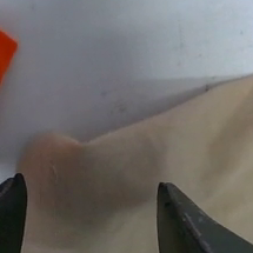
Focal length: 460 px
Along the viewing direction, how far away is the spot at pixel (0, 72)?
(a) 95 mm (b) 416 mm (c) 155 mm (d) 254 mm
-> (c) 155 mm
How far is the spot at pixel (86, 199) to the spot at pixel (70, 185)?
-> 10 mm
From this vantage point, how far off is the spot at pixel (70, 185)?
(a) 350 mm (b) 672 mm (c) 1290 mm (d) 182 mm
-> (d) 182 mm
